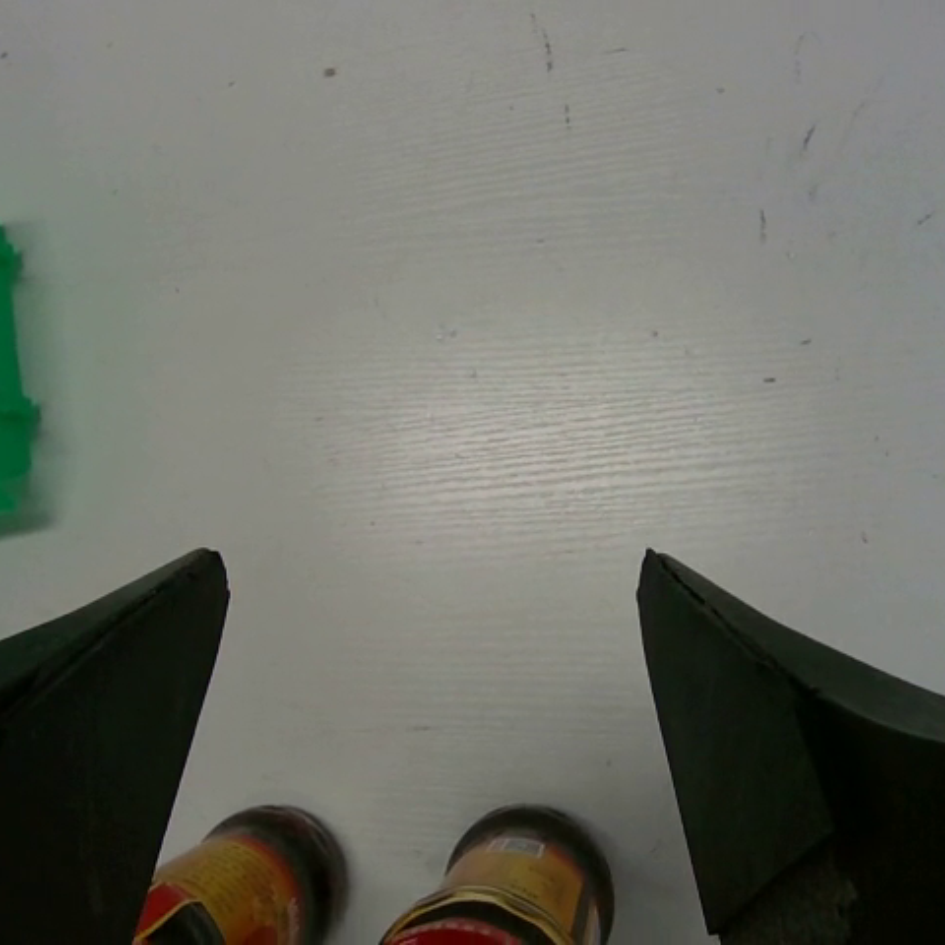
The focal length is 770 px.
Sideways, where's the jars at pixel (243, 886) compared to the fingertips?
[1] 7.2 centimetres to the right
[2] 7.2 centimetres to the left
2
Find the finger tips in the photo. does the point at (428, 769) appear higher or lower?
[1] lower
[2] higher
1
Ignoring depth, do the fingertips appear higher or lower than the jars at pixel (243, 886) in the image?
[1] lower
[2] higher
2
